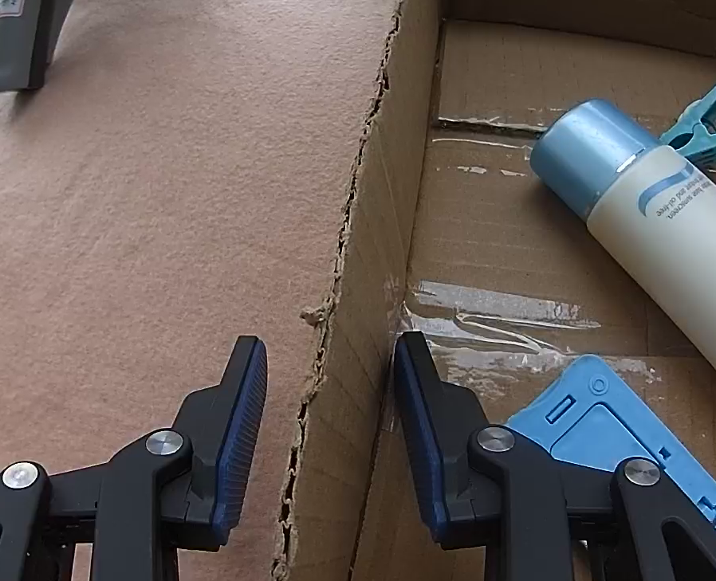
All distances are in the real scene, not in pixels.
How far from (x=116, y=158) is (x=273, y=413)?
126 mm

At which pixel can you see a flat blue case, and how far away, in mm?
(621, 442), 102 mm

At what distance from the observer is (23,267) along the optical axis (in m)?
0.158

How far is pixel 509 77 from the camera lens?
0.180m

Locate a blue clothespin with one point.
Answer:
(714,127)

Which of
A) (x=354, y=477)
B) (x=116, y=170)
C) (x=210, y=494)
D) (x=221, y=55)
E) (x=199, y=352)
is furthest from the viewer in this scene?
(x=221, y=55)

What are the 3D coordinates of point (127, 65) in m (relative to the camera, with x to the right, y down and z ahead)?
(-0.118, -0.112, 0.213)

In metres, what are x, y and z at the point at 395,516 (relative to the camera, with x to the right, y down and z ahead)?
(0.010, 0.056, 0.113)

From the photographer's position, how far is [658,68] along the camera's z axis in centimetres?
17.6

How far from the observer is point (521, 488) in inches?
2.78

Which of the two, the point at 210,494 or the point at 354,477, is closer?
the point at 210,494

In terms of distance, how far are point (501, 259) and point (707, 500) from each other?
0.302 ft

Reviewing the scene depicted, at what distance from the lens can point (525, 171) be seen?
15.7cm

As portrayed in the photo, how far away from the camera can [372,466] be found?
0.381 ft

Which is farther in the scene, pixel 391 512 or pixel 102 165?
pixel 102 165

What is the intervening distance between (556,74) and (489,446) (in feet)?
0.535

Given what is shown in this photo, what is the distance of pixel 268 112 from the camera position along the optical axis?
18.5 centimetres

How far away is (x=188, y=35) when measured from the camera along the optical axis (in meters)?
0.220

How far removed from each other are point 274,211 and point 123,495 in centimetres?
11.2
